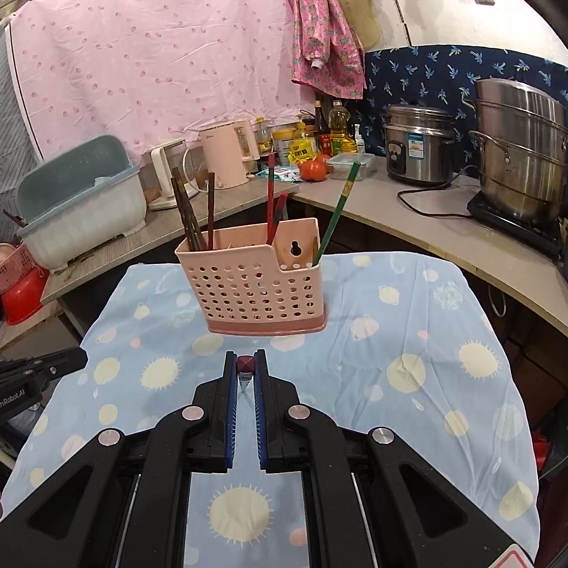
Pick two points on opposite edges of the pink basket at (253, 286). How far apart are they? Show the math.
True size ≈ 15.9 cm
Edges: (245, 225), (257, 335)
Size in the image = √((257 - 245)² + (335 - 225)²) = 111 px
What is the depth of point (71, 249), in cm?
65.0
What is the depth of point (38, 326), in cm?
62.6
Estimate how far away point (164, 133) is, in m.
0.843
